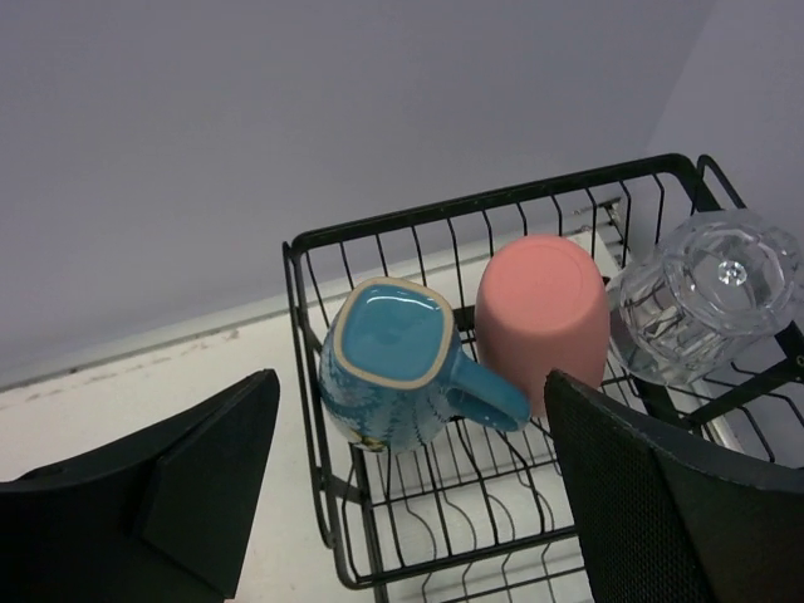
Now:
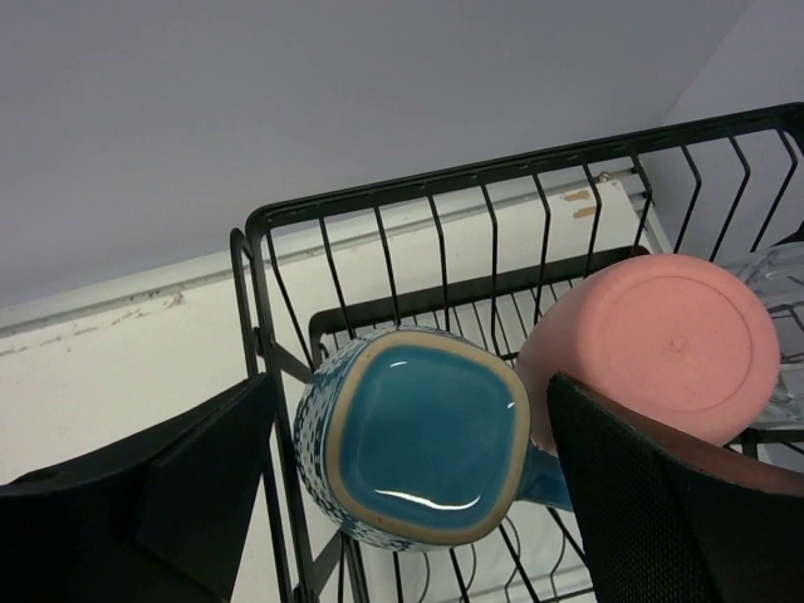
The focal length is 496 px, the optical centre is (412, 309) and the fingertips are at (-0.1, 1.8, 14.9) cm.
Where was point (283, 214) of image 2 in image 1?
[318, 237]
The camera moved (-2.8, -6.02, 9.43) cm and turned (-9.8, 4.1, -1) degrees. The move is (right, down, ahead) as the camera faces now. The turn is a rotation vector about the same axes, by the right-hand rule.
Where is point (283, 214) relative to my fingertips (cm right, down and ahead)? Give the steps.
Same point in image 1: (318, 237)
Lens distortion: small
With the camera's turn undone = (318, 237) rotated by (9.8, -4.1, 1) degrees = (278, 143)
Disparity in y = 143 - 214 = -71 px
Pixels from centre = 143 - 309 = -166 px
Depth = (focal length * move down - pixels from centre * move ahead) / disparity = (496 * (-6.02) - (-166) * 9.43) / (-71) = (-2985.92 - (-1565.38)) / (-71) = -1420.54 / (-71) = 20.0 cm
Right of the camera = (x - centre x) * depth / focal length = (283 - 412) * 20.0 / 496 = -5.2 cm
Down from the camera = (y - centre y) * depth / focal length = (214 - 309) * 20.0 / 496 = -3.8 cm
Offset = (right, down, depth) - fingertips = (-5.2, -3.8, 20.0) - (-0.1, 1.8, 14.9) = (-5.1, -5.6, 5.1) cm
Would closing now pinch that exact spot? no
